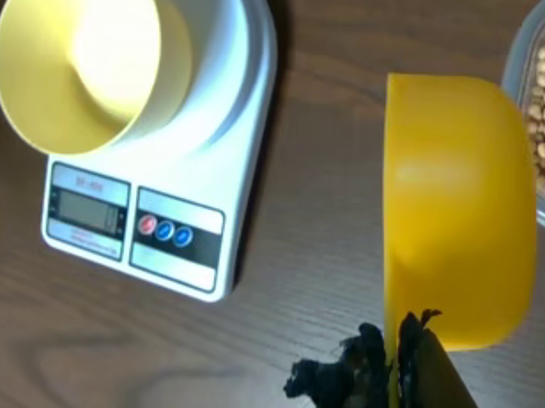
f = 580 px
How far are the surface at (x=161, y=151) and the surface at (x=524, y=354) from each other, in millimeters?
249 millimeters.
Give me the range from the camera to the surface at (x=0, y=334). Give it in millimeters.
482 millimeters.
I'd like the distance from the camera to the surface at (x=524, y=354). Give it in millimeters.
308 millimeters.
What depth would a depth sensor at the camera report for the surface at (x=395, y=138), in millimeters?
108 millimeters.
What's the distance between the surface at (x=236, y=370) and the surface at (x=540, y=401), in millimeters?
191 millimeters.
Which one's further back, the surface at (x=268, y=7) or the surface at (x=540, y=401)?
The surface at (x=268, y=7).
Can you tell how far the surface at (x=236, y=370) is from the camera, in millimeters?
391 millimeters.
